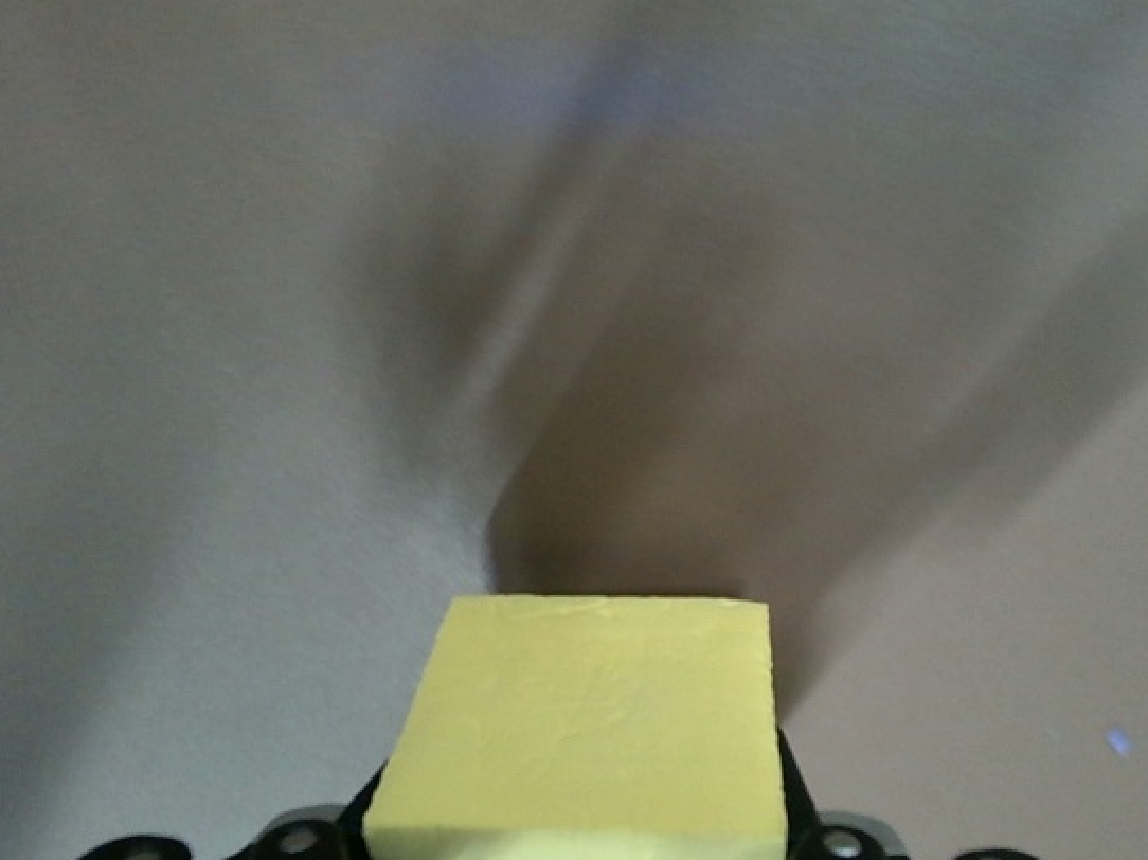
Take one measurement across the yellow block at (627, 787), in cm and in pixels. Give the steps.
Actual size ≈ 5.7 cm
Endpoints: (380, 787), (780, 787)
Size in pixels = 780 - 380 = 400 px
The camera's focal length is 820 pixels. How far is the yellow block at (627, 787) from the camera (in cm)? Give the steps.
Depth = focal length × actual size / size in pixels = 820 × 5.7 / 400 = 11.7 cm
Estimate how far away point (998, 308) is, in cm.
14.9
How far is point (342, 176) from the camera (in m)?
0.145
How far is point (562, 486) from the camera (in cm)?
16.9
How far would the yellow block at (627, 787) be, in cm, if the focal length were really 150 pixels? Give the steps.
Depth = focal length × actual size / size in pixels = 150 × 5.7 / 400 = 2.1 cm
